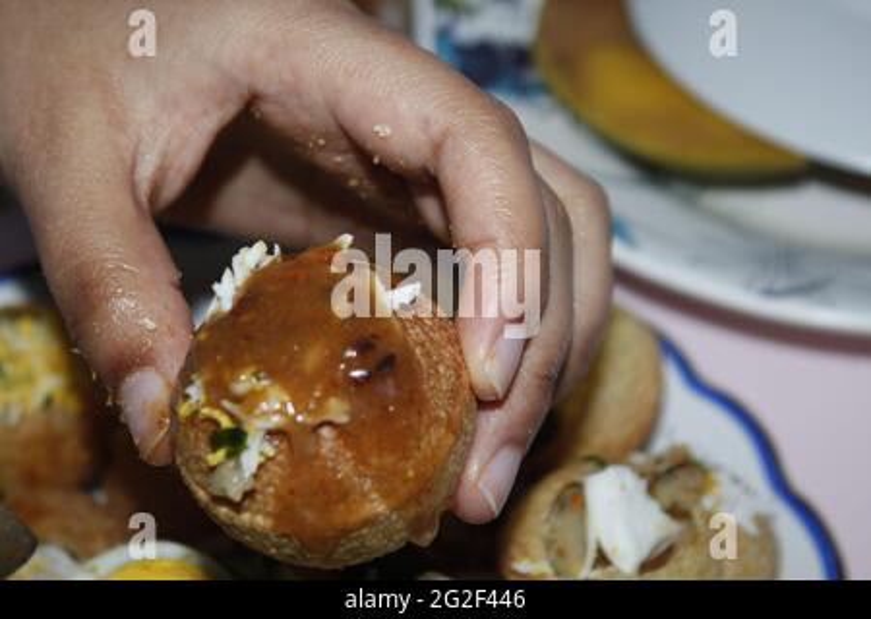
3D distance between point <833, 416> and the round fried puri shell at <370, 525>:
17 centimeters.
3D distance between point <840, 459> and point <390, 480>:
16 centimeters.
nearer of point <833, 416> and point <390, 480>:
Point <390, 480>.
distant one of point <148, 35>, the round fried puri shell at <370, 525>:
Point <148, 35>.
